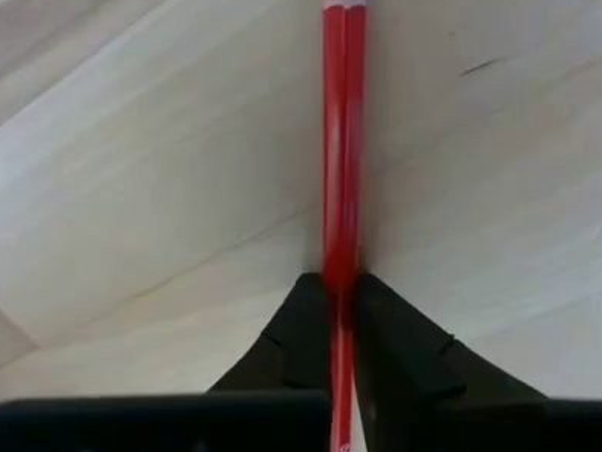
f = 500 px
The camera sees the spot at pixel column 241, row 248 at a depth of 10.2 centimeters.
In this image, the depth of the spot at pixel column 463, row 13 is roughly 7.7 centimeters.
The spot at pixel column 164, row 256 sits 10.5 centimeters from the camera.
